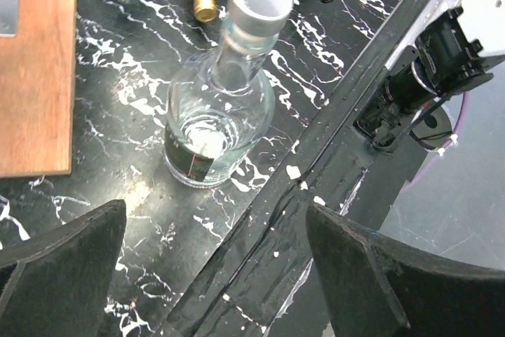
For a robot that picked up the black label, which way would it carry it to reach the wooden board at [1, 78], left or right in the frame?
Answer:
left
To reach the black label in this image, which way should the wooden board at [1, 78] go vertically?
Answer:
down
